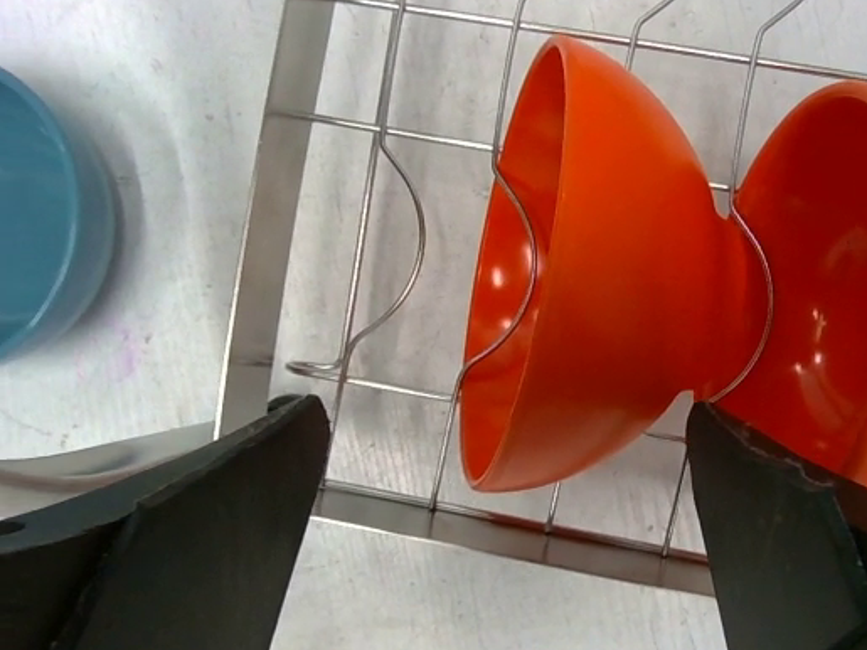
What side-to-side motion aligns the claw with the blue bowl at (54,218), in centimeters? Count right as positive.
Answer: -19.1
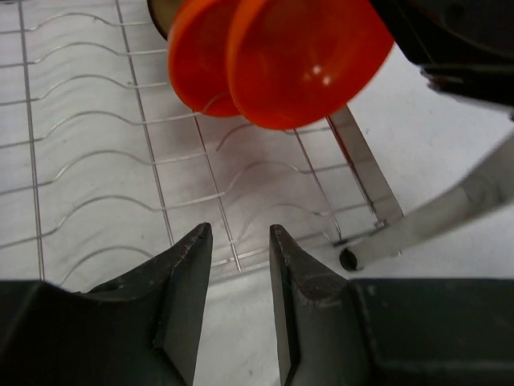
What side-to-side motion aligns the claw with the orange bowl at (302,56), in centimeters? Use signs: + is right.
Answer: 4.0
